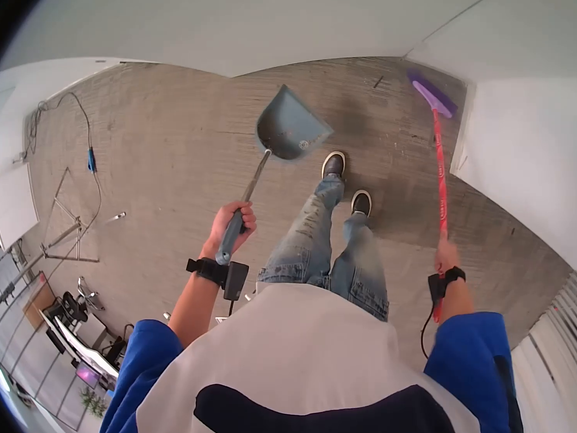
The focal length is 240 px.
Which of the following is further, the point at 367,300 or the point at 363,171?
the point at 363,171

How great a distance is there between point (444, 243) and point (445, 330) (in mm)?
328

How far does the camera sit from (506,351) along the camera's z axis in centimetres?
16.6

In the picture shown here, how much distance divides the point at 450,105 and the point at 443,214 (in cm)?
78.4

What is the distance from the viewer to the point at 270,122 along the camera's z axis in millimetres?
910

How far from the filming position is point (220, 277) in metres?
0.400

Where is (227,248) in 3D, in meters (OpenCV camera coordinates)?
(-0.097, 0.050, 0.368)

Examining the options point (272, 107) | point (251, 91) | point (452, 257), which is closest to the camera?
point (452, 257)

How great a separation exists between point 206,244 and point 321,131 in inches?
26.84

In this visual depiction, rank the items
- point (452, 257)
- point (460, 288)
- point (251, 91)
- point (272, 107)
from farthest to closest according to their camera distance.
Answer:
point (251, 91)
point (272, 107)
point (452, 257)
point (460, 288)

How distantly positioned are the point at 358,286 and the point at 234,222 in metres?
0.302

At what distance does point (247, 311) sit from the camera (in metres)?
0.276

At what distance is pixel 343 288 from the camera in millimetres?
481

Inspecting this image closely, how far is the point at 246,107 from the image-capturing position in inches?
45.28

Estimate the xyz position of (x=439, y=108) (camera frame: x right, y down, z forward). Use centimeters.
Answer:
(68.3, -52.2, 87.3)

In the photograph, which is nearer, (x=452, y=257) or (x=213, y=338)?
(x=213, y=338)

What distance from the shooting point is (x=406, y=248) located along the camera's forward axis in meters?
1.323

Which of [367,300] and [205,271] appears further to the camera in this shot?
[367,300]

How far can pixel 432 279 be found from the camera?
46.7 centimetres

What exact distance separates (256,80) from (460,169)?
113.6cm

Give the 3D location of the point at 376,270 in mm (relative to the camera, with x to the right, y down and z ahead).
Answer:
(236, 146, 602)

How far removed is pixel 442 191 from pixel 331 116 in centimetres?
70.9

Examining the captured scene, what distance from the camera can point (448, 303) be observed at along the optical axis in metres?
0.377
